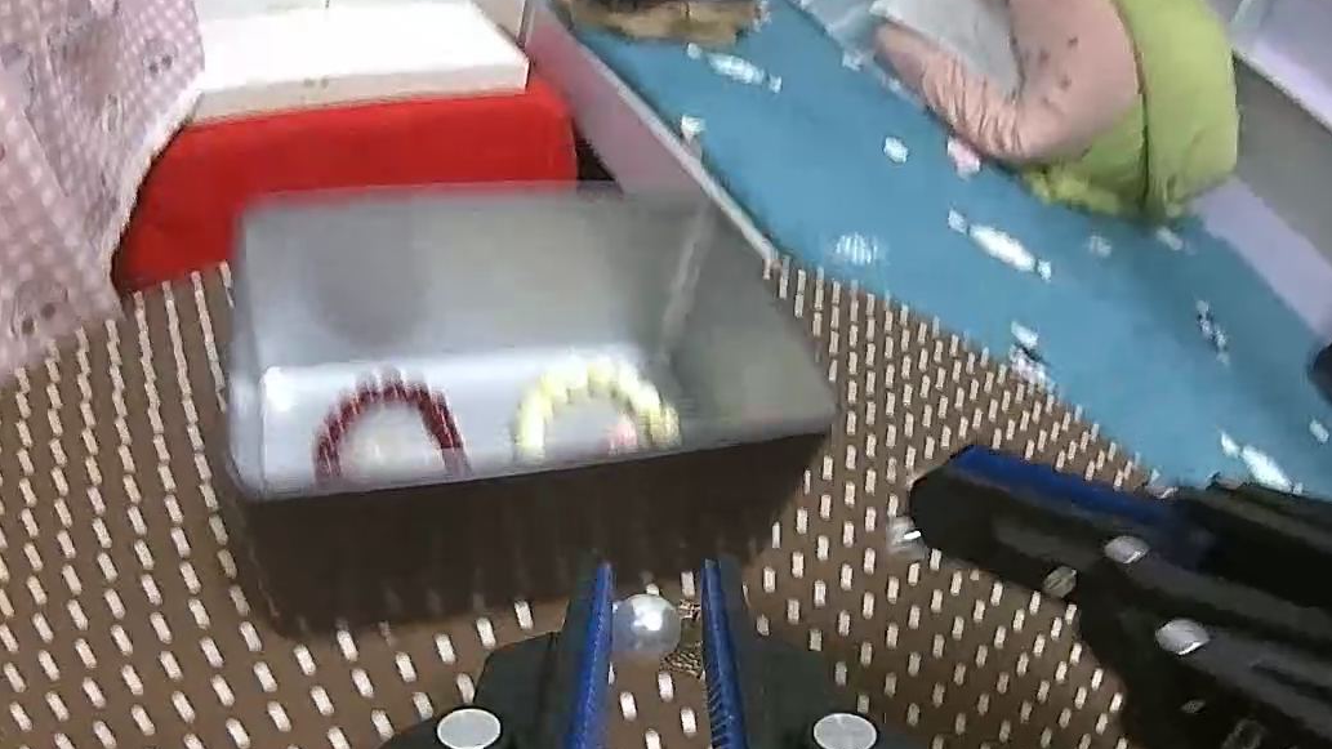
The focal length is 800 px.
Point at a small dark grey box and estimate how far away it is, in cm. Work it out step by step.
Pixel: (468, 293)
Endpoints: (520, 192), (538, 598)
Apparent size = √((538 − 520)² + (598 − 192)²) = 406 px
Actual size ≈ 11.3 cm
Depth = focal length × actual size ÷ apparent size = 800 × 11.3 ÷ 406 = 22.3 cm
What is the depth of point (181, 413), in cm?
21.9
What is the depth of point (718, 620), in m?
0.105
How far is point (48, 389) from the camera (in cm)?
20.7
